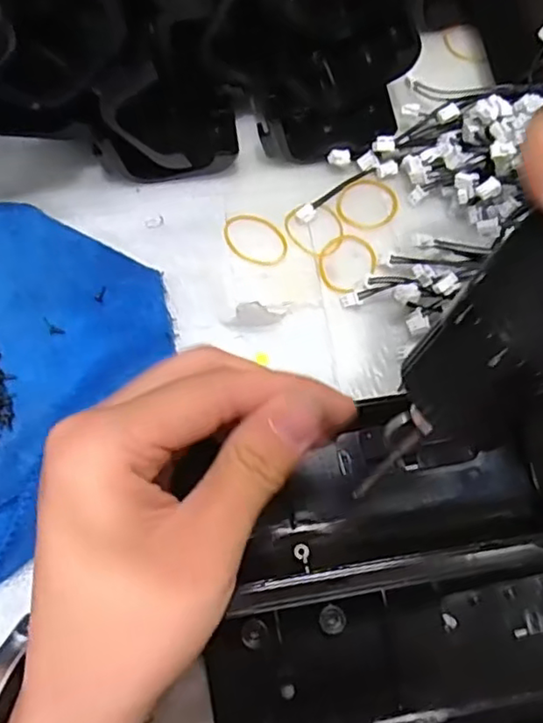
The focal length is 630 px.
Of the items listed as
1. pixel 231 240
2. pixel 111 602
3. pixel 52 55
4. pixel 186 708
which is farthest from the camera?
pixel 231 240

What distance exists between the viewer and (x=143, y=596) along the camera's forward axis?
16.7cm

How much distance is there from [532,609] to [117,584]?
176mm

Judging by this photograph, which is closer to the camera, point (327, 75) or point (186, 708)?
point (186, 708)

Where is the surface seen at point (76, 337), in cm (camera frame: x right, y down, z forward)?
(-8.9, -1.1, 29.0)

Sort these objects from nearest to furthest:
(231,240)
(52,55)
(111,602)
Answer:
(111,602)
(52,55)
(231,240)

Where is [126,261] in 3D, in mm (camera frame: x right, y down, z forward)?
(-68, -47, 299)

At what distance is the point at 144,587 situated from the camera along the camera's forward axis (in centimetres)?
16.7

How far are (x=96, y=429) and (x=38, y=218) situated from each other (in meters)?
0.172

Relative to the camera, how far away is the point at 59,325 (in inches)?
11.50

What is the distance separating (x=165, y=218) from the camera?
32.1cm

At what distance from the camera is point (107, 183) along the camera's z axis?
32.9 centimetres

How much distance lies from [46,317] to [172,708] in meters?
0.173

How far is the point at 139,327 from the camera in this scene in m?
0.290

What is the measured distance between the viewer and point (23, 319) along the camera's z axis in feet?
0.965

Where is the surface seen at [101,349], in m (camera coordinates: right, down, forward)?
(-0.077, -0.005, 0.288)

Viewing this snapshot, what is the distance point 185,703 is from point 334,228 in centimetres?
22.0

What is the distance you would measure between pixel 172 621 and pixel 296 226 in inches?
8.16

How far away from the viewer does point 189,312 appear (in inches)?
11.82

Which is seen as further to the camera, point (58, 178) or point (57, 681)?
point (58, 178)

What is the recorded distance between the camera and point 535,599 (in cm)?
25.7
